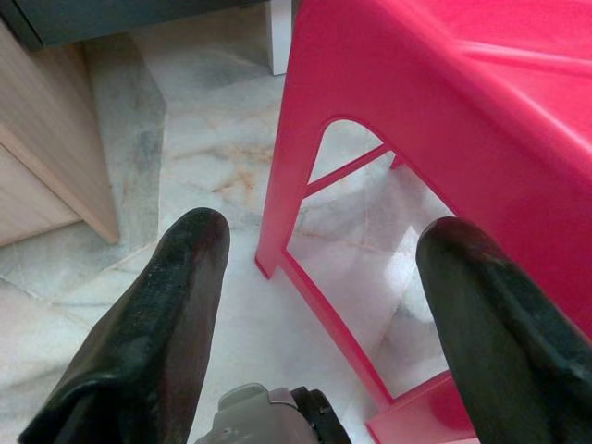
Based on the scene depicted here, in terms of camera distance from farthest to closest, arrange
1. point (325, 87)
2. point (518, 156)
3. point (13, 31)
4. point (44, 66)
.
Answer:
point (44, 66), point (13, 31), point (325, 87), point (518, 156)

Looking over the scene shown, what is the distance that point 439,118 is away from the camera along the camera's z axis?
0.546 ft

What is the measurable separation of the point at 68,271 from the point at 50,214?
140mm

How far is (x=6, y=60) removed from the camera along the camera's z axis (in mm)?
410

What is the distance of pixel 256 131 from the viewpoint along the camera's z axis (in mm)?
704

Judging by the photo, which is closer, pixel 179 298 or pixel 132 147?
pixel 179 298

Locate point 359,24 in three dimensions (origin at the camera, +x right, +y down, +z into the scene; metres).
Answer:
(0.029, -0.092, 0.179)

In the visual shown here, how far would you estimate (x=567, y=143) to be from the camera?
13.3cm

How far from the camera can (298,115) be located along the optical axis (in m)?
0.269

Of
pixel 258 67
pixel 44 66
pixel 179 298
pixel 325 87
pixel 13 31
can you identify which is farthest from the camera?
pixel 258 67

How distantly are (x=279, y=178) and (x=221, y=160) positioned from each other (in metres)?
0.339

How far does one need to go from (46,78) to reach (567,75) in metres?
0.588

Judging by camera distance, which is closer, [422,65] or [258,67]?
[422,65]

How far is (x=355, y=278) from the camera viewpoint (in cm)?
58.7

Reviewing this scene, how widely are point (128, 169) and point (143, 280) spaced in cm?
65.8

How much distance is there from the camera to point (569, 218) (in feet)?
0.460

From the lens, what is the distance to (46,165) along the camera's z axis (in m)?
0.418

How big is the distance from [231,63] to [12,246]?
1.742 ft

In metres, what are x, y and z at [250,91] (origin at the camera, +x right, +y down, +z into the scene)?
(-0.099, -0.251, 0.757)

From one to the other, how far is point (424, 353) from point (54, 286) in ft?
1.834

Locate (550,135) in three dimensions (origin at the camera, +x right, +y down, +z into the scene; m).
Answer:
(0.092, -0.029, 0.135)

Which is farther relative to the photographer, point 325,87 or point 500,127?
point 325,87

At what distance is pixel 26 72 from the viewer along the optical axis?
0.447 m
